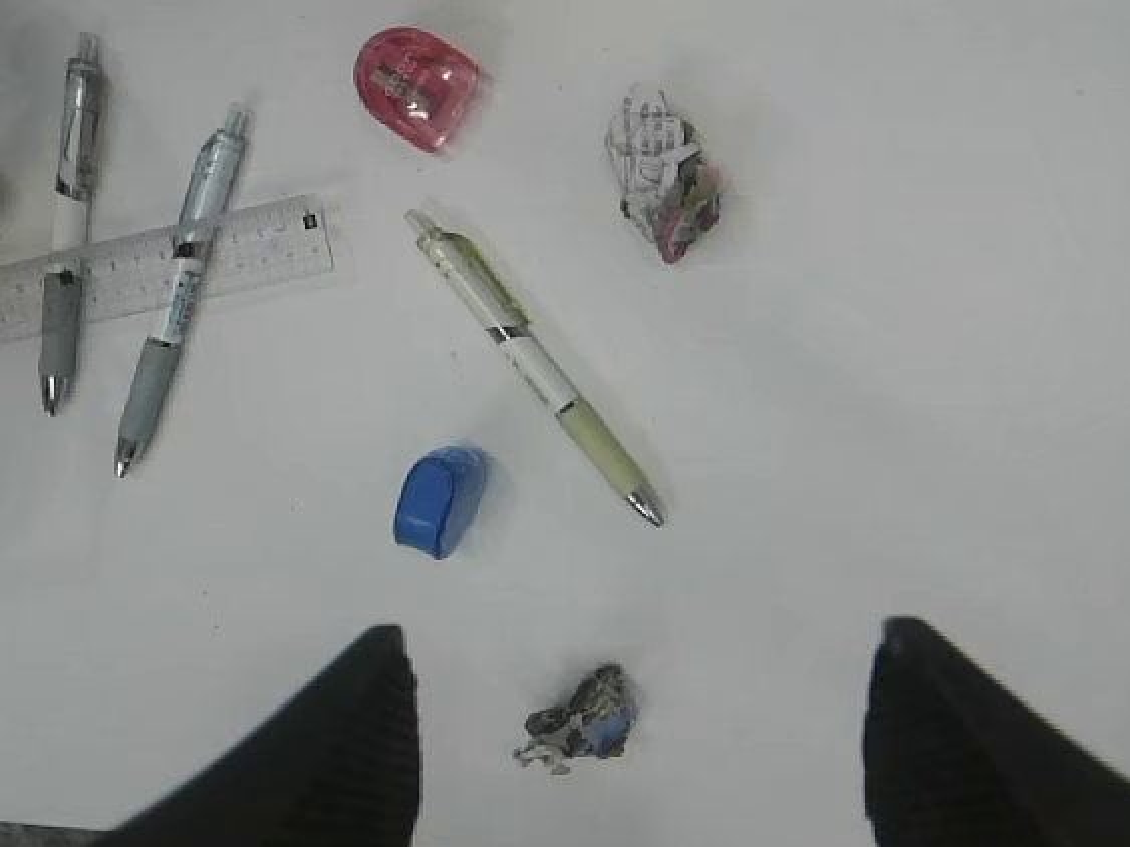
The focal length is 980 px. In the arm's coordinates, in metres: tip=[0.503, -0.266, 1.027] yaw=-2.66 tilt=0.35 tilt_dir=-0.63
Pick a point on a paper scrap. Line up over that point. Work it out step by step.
Paper scrap: pixel (585, 723)
Going straight down, the gripper lands at: (729, 440)
Error right in the picture ≈ -0.048 m
Error up in the picture ≈ -0.096 m
Picture right, in the arm's axes = (cos(yaw), sin(yaw)) = (cos(-2.66), sin(-2.66)) = (-0.886, -0.463)
Picture up, in the arm's axes = (-sin(yaw), cos(yaw)) = (0.463, -0.886)
Move = error right × picture right + error up × picture up = -0.048 × (-0.886, -0.463) + (-0.096) × (0.463, -0.886) = (-0.002, 0.107) m
New position = tip + move = (0.503, -0.266) + (-0.002, 0.107) = (0.501, -0.159) m
Length of the move = √((-0.002)² + 0.107²) = 0.107 m
Already lined up (within 0.02 m)? 0.107 ≥ 0.02, so no
